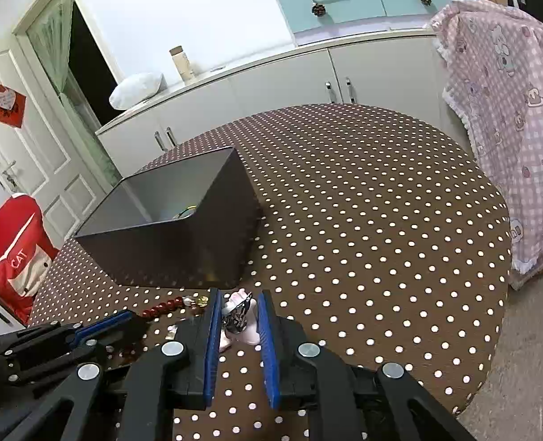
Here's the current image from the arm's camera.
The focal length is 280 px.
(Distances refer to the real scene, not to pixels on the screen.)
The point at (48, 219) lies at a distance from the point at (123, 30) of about 137 cm.
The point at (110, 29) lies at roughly 116 cm from the camera.
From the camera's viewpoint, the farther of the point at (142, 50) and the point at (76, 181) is the point at (76, 181).
